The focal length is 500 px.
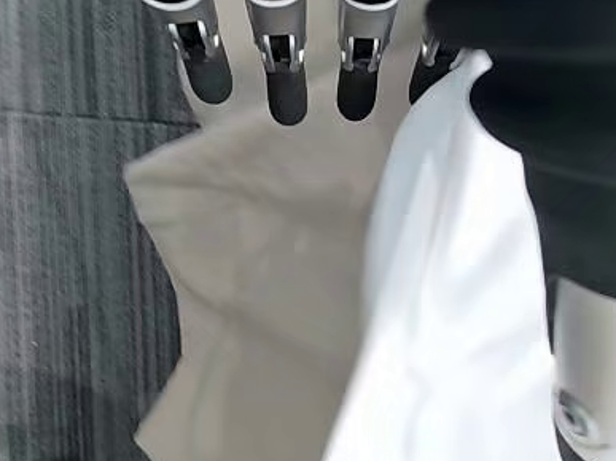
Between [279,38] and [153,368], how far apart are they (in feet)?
1.864

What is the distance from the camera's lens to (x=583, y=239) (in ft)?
0.196

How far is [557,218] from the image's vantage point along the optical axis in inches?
2.44

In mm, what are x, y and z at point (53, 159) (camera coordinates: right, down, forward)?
(-291, -82, 606)

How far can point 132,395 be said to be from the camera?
635 millimetres

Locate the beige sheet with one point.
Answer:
(250, 331)

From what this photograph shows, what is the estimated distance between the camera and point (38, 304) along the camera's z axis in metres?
0.602

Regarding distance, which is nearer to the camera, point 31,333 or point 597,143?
point 597,143

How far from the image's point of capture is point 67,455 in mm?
611

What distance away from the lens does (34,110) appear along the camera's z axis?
599 mm

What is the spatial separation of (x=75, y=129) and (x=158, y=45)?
0.145 m

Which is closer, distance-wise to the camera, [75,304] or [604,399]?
[604,399]

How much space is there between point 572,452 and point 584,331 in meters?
0.028

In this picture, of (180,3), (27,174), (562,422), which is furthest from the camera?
(27,174)

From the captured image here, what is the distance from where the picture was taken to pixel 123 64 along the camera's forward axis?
24.74 inches

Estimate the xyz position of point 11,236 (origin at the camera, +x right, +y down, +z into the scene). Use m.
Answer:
(-0.327, 0.005, 0.594)

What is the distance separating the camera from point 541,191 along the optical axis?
0.205 ft

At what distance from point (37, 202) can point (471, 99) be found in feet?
2.061
